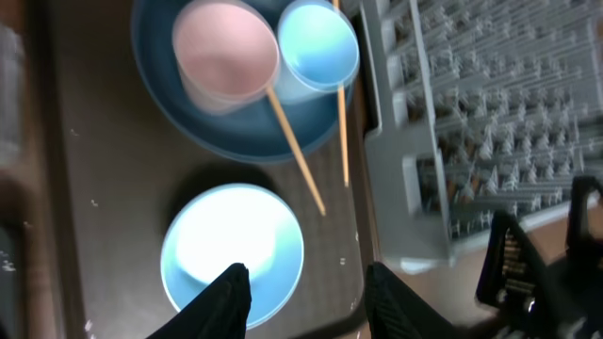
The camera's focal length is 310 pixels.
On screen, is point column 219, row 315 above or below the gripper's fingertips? below
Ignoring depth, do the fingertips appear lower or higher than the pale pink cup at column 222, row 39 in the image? lower
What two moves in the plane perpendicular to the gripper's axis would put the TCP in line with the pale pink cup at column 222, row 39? left 6.0 cm; up 6.0 cm
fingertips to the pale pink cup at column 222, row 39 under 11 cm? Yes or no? no
